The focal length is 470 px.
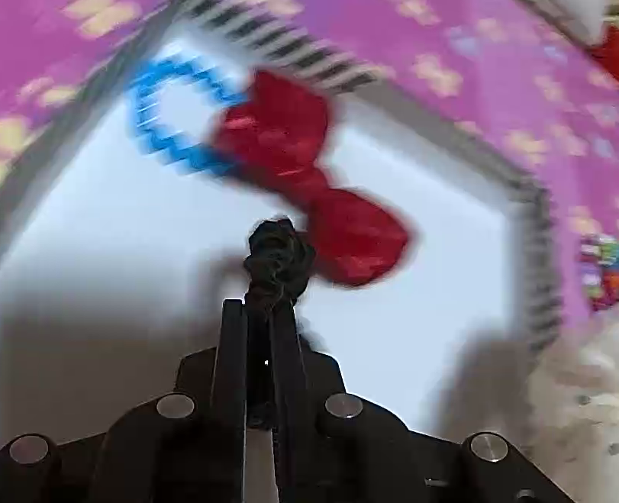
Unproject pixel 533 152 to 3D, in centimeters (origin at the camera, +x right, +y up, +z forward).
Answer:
(17.8, 7.3, 33.6)

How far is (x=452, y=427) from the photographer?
0.627ft

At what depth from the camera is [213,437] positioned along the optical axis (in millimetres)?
75

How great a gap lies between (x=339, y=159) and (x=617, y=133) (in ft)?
1.488

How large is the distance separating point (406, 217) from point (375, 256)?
4.5 centimetres

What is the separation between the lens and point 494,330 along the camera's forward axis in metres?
0.227

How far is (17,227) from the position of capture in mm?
140

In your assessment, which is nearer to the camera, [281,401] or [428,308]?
[281,401]

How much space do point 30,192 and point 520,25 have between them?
561 mm

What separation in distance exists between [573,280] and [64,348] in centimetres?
30.0

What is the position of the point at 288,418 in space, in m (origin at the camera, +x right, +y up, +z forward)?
(-0.003, -0.030, 0.082)

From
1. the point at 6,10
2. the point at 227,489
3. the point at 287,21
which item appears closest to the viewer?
the point at 227,489

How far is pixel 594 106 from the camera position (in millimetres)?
479

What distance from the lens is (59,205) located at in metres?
0.157

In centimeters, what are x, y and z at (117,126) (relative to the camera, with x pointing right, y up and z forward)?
(-8.1, 5.2, 18.2)

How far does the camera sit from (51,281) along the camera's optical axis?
144mm

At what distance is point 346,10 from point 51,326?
290 millimetres

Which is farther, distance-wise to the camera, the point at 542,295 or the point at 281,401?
the point at 542,295

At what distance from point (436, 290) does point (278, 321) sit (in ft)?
0.419

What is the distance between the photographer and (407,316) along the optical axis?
0.676ft

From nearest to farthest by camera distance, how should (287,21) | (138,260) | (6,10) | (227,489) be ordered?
(227,489)
(138,260)
(6,10)
(287,21)

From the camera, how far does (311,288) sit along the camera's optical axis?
0.191 m

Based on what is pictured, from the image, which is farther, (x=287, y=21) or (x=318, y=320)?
(x=287, y=21)
